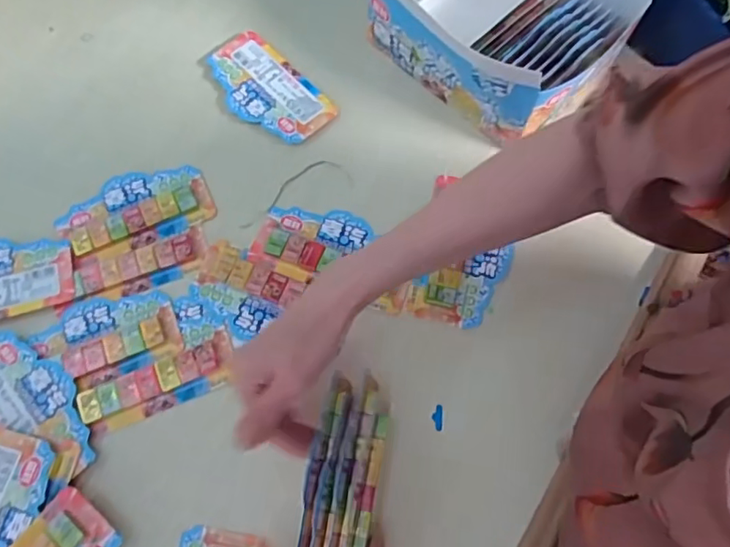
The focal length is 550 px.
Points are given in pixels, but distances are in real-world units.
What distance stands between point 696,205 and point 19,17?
69.2 cm

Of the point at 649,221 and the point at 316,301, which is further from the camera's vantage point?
the point at 316,301

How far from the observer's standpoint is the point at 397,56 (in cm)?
56.9

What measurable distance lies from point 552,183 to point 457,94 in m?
0.201

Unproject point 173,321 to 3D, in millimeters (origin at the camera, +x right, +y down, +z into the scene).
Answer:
(-169, 42, 475)

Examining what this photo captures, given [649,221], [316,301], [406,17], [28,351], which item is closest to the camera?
[649,221]

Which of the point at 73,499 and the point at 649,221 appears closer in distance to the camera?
the point at 649,221

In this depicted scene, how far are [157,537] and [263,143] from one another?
1.196ft

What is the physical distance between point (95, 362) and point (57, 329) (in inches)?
2.05

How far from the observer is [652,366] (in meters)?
0.294

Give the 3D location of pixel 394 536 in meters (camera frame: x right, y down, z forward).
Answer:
(0.022, 0.207, 0.440)

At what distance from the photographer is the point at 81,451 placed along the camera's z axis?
0.420m

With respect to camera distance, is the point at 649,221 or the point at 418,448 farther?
the point at 418,448

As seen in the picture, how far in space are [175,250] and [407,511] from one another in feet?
0.985

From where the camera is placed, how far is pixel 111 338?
459mm

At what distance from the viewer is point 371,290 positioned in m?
0.381

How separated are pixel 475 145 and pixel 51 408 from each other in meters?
0.450

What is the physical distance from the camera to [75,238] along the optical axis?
498 mm

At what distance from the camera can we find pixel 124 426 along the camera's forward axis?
44.2cm

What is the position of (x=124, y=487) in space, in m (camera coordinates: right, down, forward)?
(-0.192, 0.171, 0.427)

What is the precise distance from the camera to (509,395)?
47.9 cm

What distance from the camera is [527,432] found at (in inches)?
18.55

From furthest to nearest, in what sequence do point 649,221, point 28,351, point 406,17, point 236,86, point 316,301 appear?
1. point 236,86
2. point 406,17
3. point 28,351
4. point 316,301
5. point 649,221
